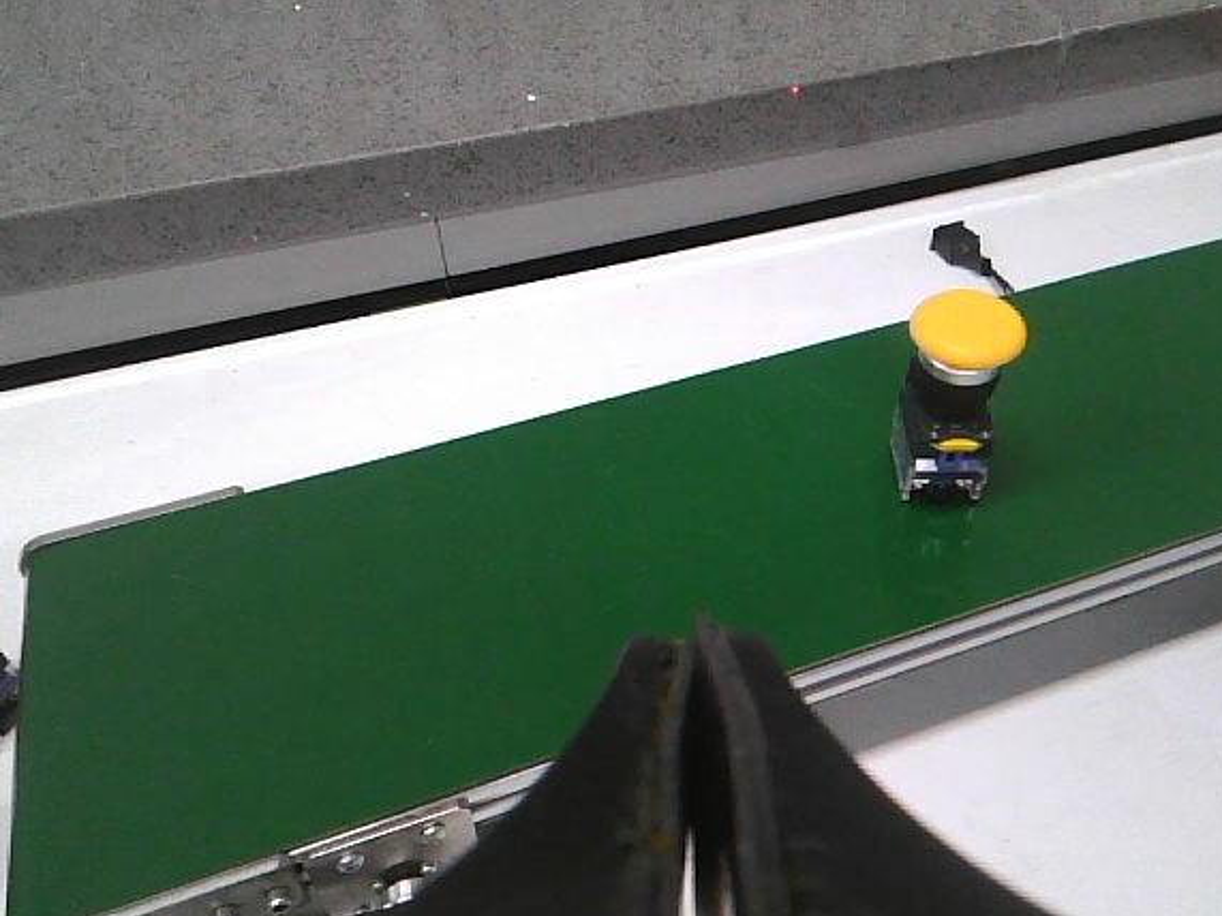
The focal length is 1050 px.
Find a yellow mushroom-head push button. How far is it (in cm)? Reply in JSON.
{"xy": [968, 330], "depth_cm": 34.7}
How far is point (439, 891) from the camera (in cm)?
6.7
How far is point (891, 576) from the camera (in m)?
0.37
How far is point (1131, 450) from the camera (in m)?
0.41
